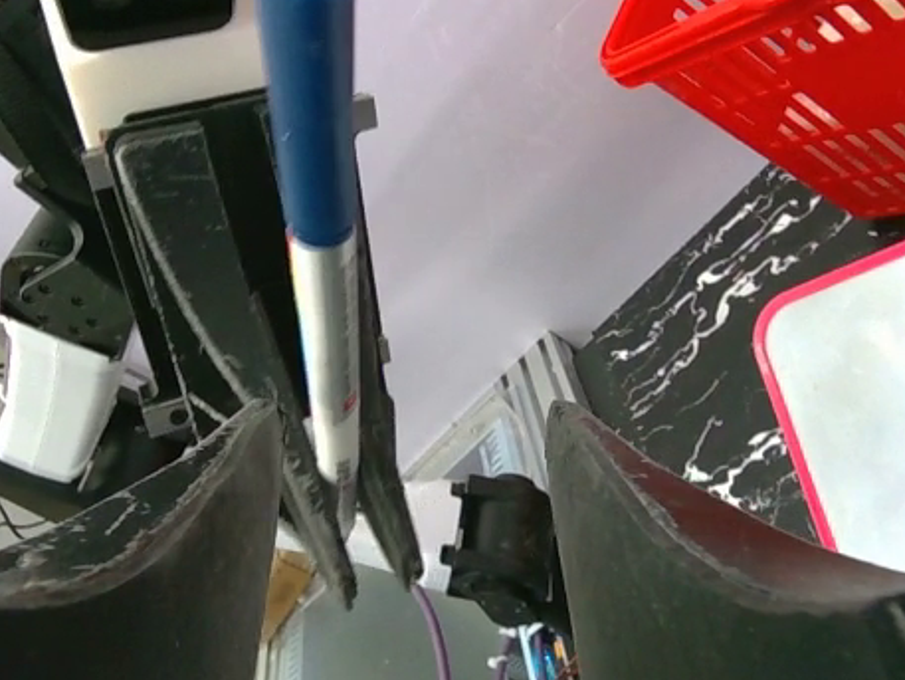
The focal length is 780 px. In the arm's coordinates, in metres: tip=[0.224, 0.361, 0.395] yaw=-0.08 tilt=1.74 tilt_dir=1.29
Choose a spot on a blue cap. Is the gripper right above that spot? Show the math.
Blue cap: pixel (305, 58)
Spot straight below the gripper: (418, 424)
Error right in the image ≈ 0.048 m (as if seen from straight overhead; perspective puts the point's pixel left of the landing spot)
Error up in the image ≈ -0.014 m (as if seen from straight overhead; perspective puts the point's pixel above the landing spot)
Image right, in the arm's axes = (cos(yaw), sin(yaw)) = (cos(-0.08), sin(-0.08)) = (0.997, -0.080)
Image up, in the arm's axes = (-sin(yaw), cos(yaw)) = (0.080, 0.997)
Move = error right × image right + error up × image up = 0.048 × (0.997, -0.080) + (-0.014) × (0.080, 0.997) = (0.047, -0.018) m
New position = tip + move = (0.224, 0.361) + (0.047, -0.018) = (0.271, 0.343) m
Distance to move = √(0.047² + (-0.018)²) = 0.050 m
Lined up (within 0.02 m)? 0.050 ≥ 0.02, so no
